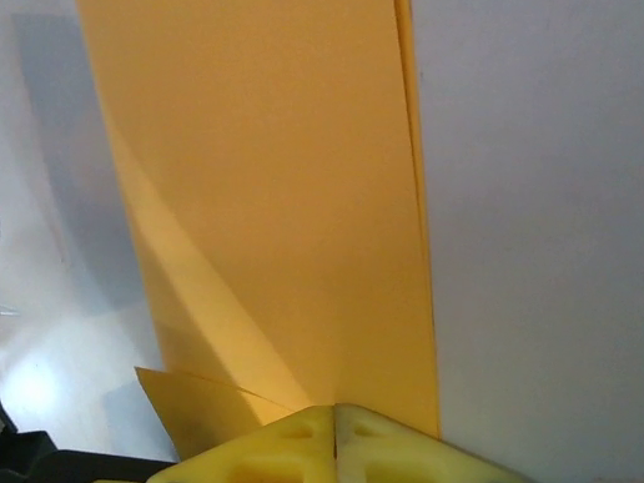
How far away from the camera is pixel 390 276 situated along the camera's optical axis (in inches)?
2.81

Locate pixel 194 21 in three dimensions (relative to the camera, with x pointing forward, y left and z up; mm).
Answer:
(93, 24, 41)

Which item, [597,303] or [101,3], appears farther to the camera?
[101,3]

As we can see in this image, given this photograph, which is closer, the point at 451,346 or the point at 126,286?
the point at 451,346

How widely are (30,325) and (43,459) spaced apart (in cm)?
25.0

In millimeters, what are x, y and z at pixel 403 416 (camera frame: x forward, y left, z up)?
(79, -13, -29)

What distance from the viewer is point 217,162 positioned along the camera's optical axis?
9.7 cm

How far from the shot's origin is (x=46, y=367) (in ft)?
1.044

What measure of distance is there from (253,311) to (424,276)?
4.5 centimetres

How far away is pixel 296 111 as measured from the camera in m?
0.077

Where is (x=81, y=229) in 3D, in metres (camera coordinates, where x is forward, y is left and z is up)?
(0.194, 0.094, 0.005)

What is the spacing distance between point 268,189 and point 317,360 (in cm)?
3.2

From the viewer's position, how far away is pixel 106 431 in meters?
0.243

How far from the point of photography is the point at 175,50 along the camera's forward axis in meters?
0.100

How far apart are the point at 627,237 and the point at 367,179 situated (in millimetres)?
33

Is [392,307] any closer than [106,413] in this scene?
Yes

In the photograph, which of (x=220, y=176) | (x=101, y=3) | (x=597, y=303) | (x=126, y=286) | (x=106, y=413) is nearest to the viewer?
(x=597, y=303)

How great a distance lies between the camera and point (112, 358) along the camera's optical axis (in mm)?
205

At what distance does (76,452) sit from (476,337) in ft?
0.342

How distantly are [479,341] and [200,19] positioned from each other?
74 millimetres

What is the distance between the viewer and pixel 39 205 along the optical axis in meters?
0.235

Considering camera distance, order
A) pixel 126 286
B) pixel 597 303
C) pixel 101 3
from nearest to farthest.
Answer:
pixel 597 303, pixel 101 3, pixel 126 286

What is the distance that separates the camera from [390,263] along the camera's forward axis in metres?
0.071
